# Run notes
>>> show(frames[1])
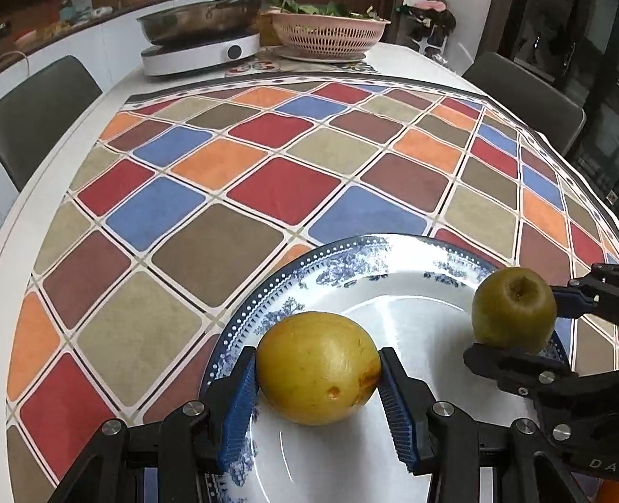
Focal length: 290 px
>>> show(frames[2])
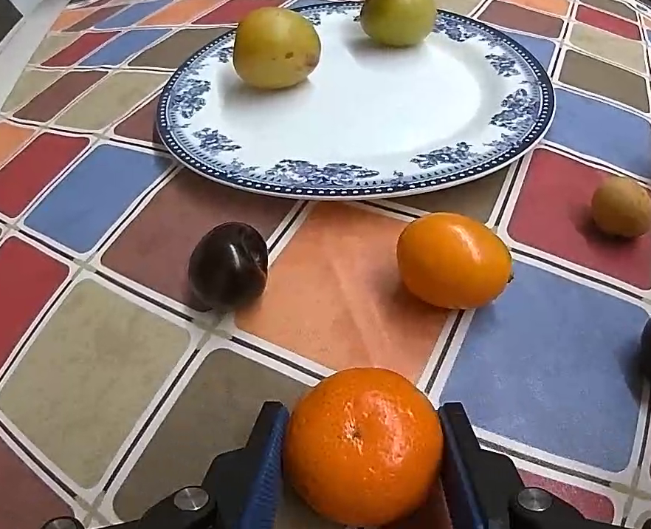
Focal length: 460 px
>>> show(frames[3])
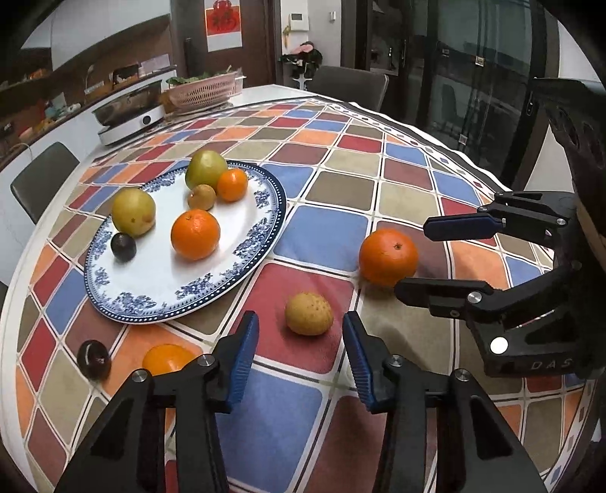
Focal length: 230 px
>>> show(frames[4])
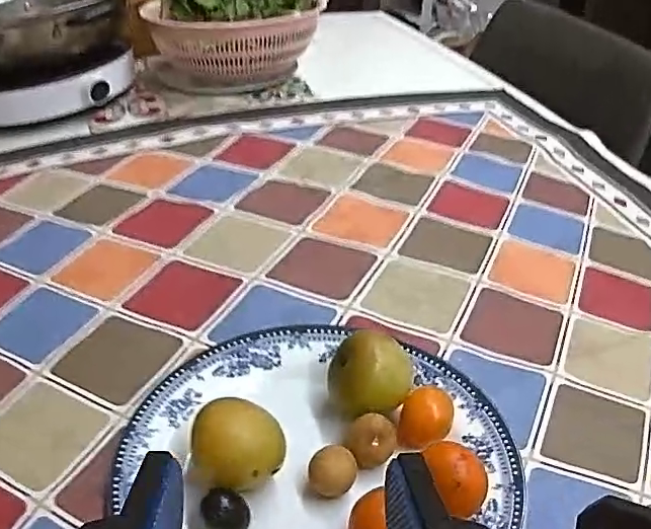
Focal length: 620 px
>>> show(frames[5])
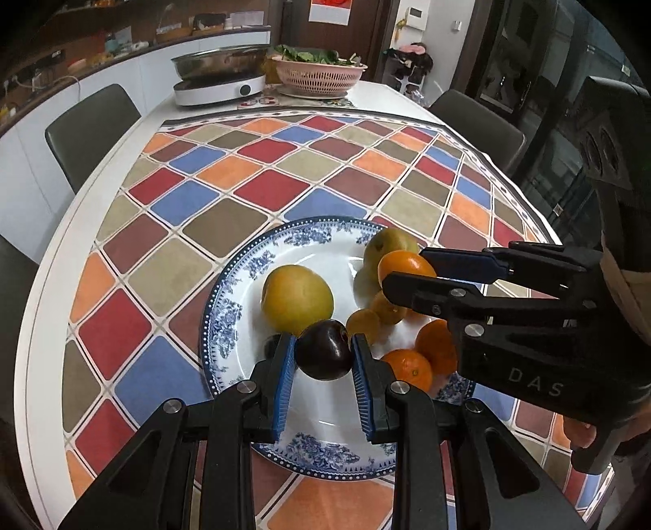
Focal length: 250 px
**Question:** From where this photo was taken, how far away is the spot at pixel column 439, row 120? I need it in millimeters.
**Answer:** 592 mm.

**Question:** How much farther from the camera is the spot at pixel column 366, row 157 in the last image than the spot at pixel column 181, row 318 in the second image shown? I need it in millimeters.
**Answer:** 189 mm.

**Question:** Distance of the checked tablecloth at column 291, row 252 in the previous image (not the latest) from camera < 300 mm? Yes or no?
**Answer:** No.

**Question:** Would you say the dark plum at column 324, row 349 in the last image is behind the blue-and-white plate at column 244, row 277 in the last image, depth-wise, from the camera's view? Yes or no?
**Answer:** No.

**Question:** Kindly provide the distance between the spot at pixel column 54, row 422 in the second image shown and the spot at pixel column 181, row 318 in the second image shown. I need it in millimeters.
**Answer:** 64 mm.

